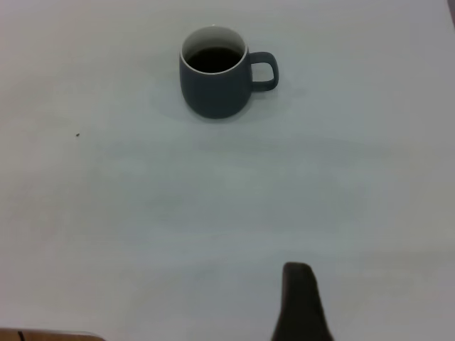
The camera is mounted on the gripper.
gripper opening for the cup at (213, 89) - 10.1 centimetres
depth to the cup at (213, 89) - 52.2 centimetres
